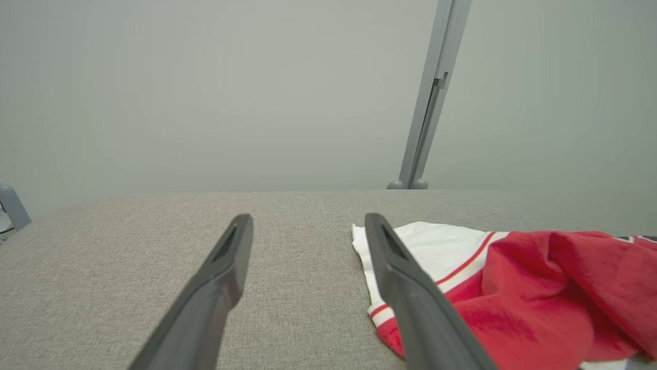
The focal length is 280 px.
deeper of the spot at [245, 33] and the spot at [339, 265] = the spot at [245, 33]
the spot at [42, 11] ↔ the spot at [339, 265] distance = 0.681 m
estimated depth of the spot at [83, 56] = 0.513 m
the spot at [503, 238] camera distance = 0.220 m
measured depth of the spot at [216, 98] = 0.591 m
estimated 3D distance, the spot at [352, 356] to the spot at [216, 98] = 0.561 m
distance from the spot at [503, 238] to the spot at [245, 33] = 0.550 m
